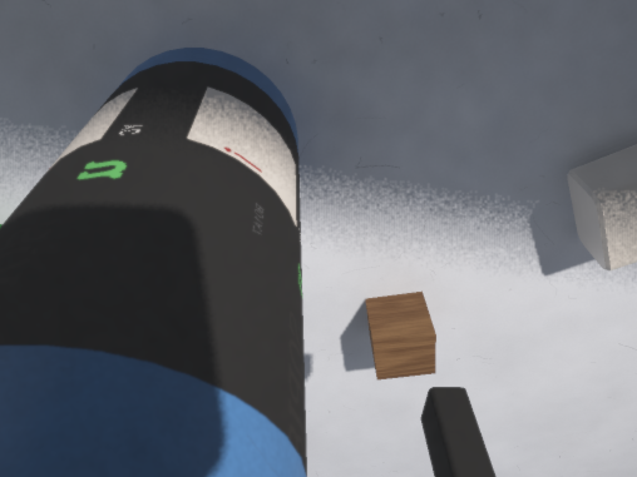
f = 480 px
Operator: whether the block near (401, 336) is farther from the viewer than the bottle near (124, 338)
Yes or no?
Robot: Yes
Operator: From this vantage point, how far off is the spot at (309, 276) in cm? Use a full sentence.
Robot: Along the camera's viewing axis, the spot at (309, 276) is 21.1 centimeters out.
Operator: Need the camera-distance difference: the spot at (200, 122) minus the spot at (158, 312). Report lengths in cm. Use a full sentence.
Robot: Relative to the spot at (158, 312), the spot at (200, 122) is further back by 4.7 centimeters.
Operator: Which is nearer to the camera, would you say: the spot at (587, 233) or the spot at (15, 269)? Use a full sentence.
Robot: Between the spot at (15, 269) and the spot at (587, 233), the nearer to the camera turns out to be the spot at (15, 269).
Operator: How far from the camera would you say the spot at (346, 263) is in cm? Use a full sentence.
Robot: The picture puts the spot at (346, 263) at a depth of 20.7 centimeters.
Operator: If I'm looking through this camera, how far away is the spot at (557, 219) in cm? Tell me briefly.
Robot: The spot at (557, 219) sits 19.9 centimeters from the camera.
